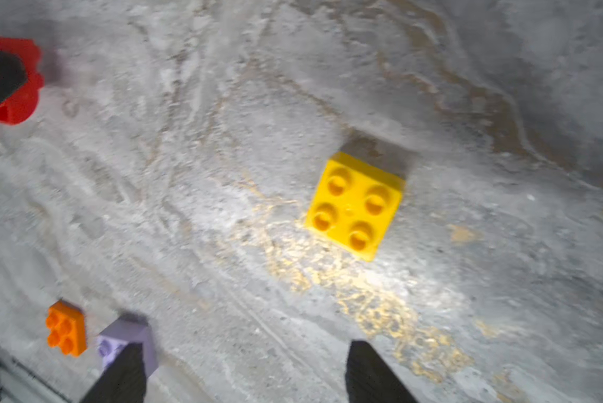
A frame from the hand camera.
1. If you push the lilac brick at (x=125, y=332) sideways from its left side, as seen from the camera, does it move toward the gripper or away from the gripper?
toward the gripper
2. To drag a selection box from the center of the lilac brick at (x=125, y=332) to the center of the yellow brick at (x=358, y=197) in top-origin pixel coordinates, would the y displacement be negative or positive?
negative
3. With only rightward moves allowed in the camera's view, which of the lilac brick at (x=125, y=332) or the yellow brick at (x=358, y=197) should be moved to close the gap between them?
the lilac brick
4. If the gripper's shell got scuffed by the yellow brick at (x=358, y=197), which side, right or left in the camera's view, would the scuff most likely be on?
right
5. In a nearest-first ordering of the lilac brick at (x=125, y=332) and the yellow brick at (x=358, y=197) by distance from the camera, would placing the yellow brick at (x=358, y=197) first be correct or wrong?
correct
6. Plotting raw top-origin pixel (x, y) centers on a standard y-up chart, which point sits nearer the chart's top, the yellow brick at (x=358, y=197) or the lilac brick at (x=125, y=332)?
the lilac brick
